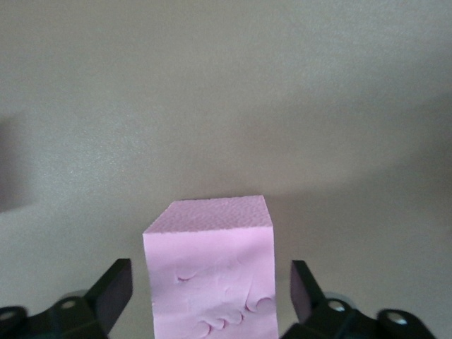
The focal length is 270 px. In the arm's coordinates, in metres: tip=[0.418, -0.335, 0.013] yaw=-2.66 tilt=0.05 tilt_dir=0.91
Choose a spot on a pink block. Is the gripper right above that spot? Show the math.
Pink block: pixel (209, 250)
Going straight down, the gripper lands at: (211, 276)
Gap right in the image ~ 0.005 m
Gap up in the image ~ 0.033 m
Image right, in the arm's axes = (cos(yaw), sin(yaw)) = (cos(-2.66), sin(-2.66)) = (-0.886, -0.463)
Image up, in the arm's axes = (-sin(yaw), cos(yaw)) = (0.463, -0.886)
Move = gap right * image right + gap up * image up = 0.005 * (-0.886, -0.463) + 0.033 * (0.463, -0.886) = (0.011, -0.032) m
Goal = tip + move = (0.418, -0.335) + (0.011, -0.032) = (0.429, -0.367) m
Length of the move = sqrt(0.011**2 + (-0.032)**2) = 0.034 m
Lined up (within 0.02 m)? 0.034 >= 0.02, so no
